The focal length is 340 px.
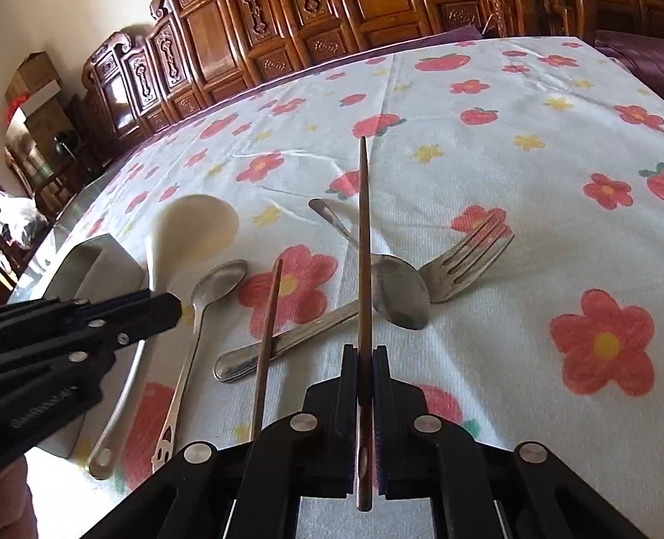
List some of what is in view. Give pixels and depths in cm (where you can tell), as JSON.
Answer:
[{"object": "brown chopstick", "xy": [364, 233]}, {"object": "metal spoon", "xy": [400, 293], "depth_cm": 16.7}]

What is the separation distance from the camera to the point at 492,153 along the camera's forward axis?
8.70 inches

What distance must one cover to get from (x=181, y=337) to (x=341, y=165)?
189mm

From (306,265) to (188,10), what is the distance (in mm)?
1503

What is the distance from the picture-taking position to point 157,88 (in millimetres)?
1312

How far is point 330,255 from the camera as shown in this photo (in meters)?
0.213

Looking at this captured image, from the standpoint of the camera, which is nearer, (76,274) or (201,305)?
(201,305)

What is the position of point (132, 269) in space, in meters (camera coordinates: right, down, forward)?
(-0.190, -0.001, 0.283)

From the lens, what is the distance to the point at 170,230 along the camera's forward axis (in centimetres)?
16.5

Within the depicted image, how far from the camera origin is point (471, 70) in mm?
341

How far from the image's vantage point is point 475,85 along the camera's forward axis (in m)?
0.308

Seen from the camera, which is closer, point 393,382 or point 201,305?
point 393,382

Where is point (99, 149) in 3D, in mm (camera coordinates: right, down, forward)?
(-1439, -729, 1622)

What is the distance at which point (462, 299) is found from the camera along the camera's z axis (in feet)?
0.516

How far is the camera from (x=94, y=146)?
159.9 cm

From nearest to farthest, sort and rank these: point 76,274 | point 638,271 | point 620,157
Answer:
point 638,271
point 620,157
point 76,274

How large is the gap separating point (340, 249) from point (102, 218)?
0.525 metres

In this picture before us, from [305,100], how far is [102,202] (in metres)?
0.486
